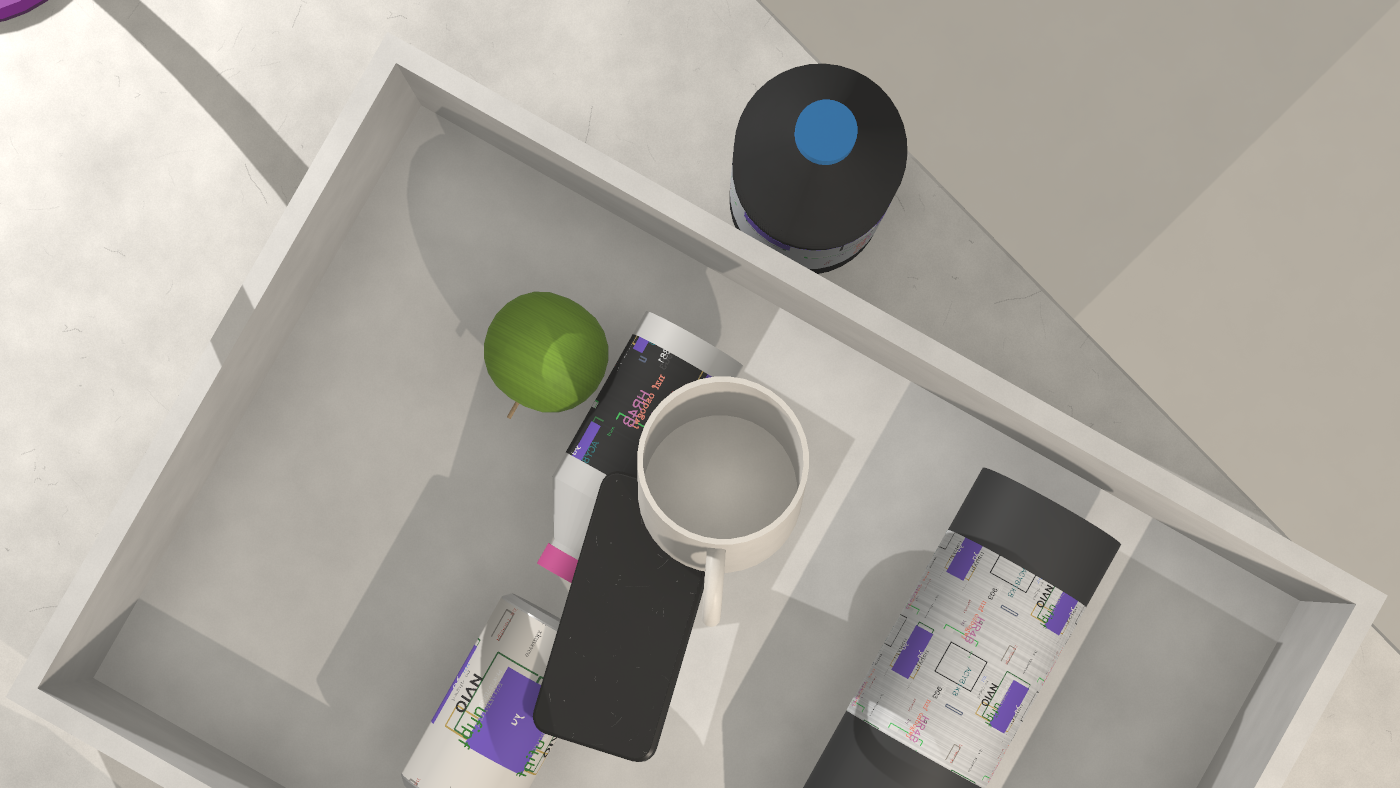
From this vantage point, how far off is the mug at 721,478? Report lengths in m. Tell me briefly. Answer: From the lens, the mug at 721,478 is about 1.87 meters away.
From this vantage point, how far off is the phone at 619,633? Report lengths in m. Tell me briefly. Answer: From the lens, the phone at 619,633 is about 1.88 meters away.
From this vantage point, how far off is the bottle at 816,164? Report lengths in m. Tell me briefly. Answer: From the lens, the bottle at 816,164 is about 1.68 meters away.
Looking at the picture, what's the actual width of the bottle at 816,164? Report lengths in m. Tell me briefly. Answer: The real width of the bottle at 816,164 is roughly 0.09 meters.
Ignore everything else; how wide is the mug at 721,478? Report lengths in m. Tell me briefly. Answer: To fit around the mug at 721,478, the fingers should spread 0.10 meters.
